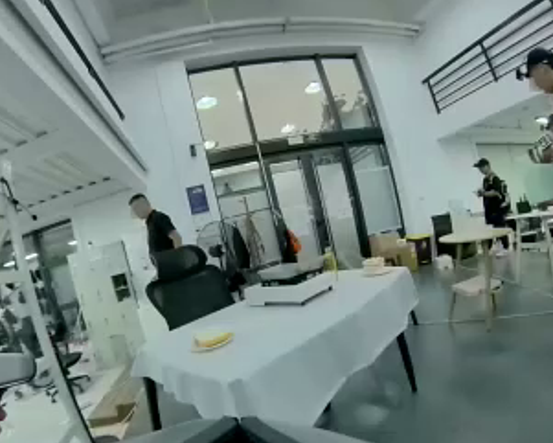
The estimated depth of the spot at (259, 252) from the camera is four hundred thirty-nine centimetres.
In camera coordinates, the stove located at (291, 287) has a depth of one hundred seven centimetres.
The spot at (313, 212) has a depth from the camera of five hundred thirteen centimetres.
